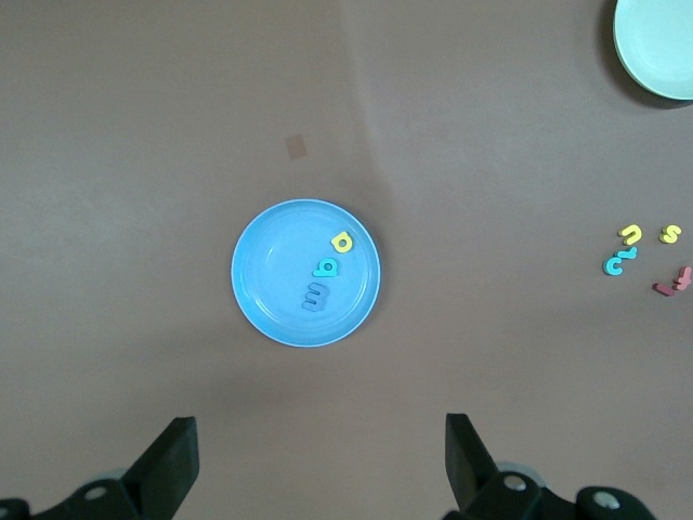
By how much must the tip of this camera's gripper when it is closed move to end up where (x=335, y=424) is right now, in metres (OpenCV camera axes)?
(-0.011, 0.166, 0.436)

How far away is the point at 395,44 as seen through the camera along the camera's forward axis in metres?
0.551

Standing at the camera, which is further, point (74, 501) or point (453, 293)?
point (453, 293)

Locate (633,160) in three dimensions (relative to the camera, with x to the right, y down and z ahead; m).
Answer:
(0.386, -0.141, 0.565)

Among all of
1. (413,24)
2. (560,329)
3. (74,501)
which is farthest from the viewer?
(560,329)

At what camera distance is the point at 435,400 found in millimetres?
597

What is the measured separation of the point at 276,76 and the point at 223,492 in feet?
1.944

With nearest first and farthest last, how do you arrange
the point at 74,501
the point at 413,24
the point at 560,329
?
the point at 74,501
the point at 413,24
the point at 560,329

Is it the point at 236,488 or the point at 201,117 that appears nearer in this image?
the point at 201,117

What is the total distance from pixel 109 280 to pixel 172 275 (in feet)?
0.291

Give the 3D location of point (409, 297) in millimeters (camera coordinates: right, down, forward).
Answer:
(83, 45, 583)

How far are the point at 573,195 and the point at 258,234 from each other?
432 mm

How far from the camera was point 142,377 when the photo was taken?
593 mm

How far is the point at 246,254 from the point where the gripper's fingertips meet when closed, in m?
0.425

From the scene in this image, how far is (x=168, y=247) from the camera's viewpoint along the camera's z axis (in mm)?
576

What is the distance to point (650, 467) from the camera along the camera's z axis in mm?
607

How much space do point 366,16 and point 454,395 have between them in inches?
20.88

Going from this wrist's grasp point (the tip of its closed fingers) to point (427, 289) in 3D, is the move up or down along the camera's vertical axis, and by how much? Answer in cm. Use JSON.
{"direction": "up", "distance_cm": 2.7}

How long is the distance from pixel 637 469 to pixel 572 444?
0.104 metres

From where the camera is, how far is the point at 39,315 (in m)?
0.584

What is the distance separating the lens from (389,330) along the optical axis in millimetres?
588

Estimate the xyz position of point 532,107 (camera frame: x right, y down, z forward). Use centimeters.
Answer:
(24.4, -21.0, 55.9)

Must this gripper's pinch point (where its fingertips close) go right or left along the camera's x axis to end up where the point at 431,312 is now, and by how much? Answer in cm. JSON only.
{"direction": "right", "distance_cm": 12.4}

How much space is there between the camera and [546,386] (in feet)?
1.954

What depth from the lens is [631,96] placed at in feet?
1.828

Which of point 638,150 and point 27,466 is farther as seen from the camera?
point 27,466

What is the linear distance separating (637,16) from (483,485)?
0.665 metres
